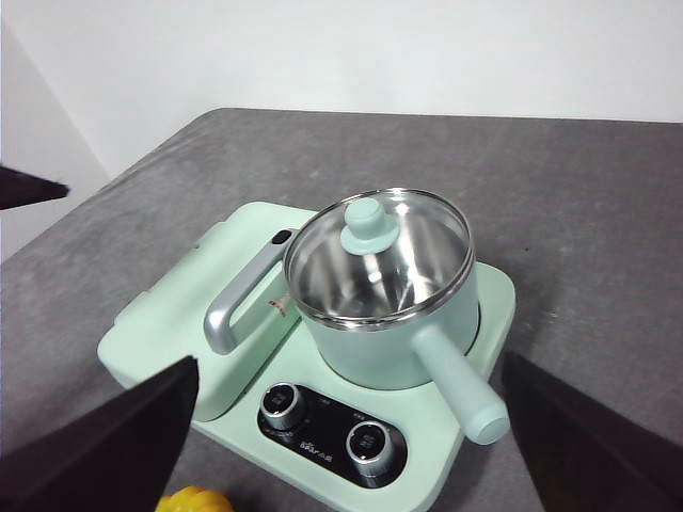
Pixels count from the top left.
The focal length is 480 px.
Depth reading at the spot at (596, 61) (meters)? 0.650
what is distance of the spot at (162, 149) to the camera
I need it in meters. 0.986
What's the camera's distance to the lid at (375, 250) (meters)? 0.364
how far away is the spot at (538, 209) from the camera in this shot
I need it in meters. 0.589
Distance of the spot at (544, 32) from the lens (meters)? 0.659
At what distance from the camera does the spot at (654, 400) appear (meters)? 0.390
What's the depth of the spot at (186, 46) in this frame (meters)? 1.007
